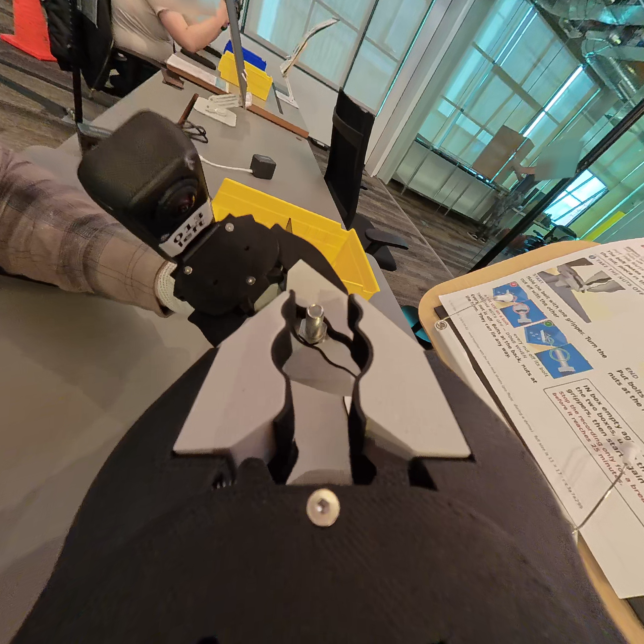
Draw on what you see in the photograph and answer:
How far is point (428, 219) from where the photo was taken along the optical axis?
4.602 m

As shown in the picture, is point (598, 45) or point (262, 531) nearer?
point (262, 531)

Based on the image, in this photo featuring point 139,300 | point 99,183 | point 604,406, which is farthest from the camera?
point 139,300

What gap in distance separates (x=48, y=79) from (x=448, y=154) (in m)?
5.396

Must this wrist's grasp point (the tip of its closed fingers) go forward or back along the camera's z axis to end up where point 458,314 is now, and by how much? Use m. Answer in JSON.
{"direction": "forward", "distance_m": 0.179}

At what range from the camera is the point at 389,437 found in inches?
2.61

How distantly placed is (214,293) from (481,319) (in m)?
0.296

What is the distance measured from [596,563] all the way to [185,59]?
2.252m

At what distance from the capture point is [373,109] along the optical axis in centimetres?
453.1

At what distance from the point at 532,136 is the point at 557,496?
268.81 inches

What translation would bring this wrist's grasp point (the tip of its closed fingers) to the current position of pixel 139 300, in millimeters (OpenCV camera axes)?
(-201, -9, 144)

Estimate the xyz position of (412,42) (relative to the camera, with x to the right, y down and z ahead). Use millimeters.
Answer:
(1341, -4126, 3992)

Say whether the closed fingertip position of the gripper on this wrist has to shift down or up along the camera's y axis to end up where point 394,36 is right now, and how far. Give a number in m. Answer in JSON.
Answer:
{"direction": "up", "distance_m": 4.138}

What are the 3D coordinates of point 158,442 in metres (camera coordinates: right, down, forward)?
(-0.039, 0.029, 0.064)

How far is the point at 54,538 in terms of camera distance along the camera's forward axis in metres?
0.204

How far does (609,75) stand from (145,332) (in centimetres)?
677.7

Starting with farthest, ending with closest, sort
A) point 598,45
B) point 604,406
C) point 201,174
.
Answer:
point 598,45 → point 604,406 → point 201,174

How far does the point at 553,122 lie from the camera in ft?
15.492

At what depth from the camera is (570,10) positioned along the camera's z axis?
3279 mm

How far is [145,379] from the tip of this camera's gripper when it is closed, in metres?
0.264

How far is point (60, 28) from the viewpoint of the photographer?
1.348 meters

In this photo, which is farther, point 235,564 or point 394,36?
point 394,36

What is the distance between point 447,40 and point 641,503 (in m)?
5.579

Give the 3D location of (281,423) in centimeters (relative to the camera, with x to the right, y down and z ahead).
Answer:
(-1.0, 2.6, 7.0)

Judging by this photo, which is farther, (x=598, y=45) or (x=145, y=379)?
(x=598, y=45)

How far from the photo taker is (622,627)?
0.172 meters

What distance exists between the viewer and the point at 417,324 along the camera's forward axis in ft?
6.310
